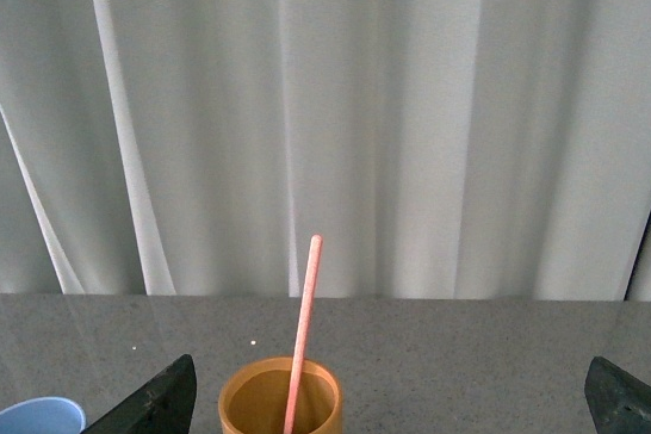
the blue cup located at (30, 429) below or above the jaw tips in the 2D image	below
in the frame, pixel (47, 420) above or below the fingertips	below
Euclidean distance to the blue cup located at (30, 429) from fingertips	352 mm
